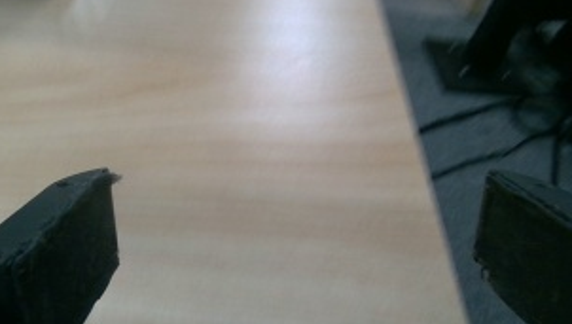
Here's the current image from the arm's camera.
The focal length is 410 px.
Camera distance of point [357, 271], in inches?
Around 5 inches.

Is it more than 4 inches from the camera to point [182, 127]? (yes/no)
Yes

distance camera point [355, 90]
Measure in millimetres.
The depth is 190 millimetres.

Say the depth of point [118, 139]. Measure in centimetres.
It's roughly 16 centimetres from the lens.

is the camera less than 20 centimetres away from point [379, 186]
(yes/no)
Yes

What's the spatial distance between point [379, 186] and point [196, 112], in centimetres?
My estimate is 8 centimetres.

